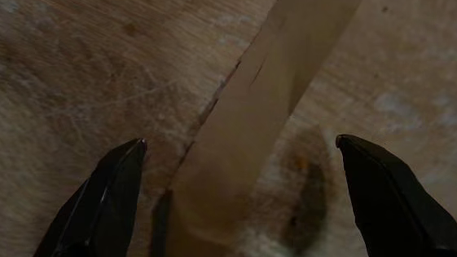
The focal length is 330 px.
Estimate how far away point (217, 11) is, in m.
0.125
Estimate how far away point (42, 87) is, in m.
0.115
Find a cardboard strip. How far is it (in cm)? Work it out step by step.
Location: (216, 178)
Edges: (209, 115), (271, 148)
Span in pixels = sqrt((271 - 209)^2 + (148 - 115)^2) = 70 px
Physical span: about 2.5 cm
Depth = focal length * physical span / span in pixels = 330 * 2.5 / 70 = 11.8 cm
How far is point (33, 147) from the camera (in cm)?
11.1
